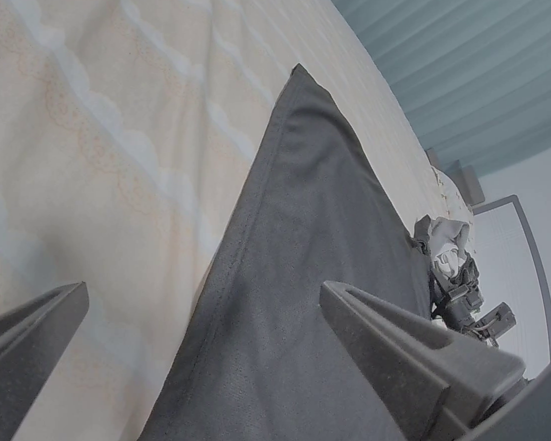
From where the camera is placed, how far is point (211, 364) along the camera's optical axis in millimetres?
130

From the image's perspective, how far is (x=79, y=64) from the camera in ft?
0.31

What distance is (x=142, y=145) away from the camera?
122 mm

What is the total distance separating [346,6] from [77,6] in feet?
5.26

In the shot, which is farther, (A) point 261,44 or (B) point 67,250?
(A) point 261,44

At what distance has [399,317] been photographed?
78 mm

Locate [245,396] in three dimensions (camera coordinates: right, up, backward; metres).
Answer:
(-0.012, -0.104, -0.144)

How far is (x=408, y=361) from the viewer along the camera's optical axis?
0.07m

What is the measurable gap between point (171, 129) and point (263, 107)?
11.0 cm

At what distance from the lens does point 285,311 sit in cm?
18.4

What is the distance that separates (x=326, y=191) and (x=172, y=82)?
178mm

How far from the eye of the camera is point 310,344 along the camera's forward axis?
7.85 inches

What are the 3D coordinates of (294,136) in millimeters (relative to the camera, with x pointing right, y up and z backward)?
(20, 79, -245)

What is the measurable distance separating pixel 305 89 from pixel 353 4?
140.8 cm

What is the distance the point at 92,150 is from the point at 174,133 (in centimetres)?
5.3

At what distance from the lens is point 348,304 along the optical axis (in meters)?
0.09

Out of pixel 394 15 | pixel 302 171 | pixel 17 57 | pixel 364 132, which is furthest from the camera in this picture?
pixel 394 15

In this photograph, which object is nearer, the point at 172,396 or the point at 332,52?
the point at 172,396

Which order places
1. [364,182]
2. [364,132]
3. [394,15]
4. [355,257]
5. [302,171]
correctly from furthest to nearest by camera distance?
[394,15] > [364,132] > [364,182] > [355,257] > [302,171]

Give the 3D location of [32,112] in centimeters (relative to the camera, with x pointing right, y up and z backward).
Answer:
(-10.5, 4.4, -7.5)

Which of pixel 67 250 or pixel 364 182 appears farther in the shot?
pixel 364 182

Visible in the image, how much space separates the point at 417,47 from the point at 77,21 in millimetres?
1732

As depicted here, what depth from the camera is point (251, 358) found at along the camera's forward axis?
153mm
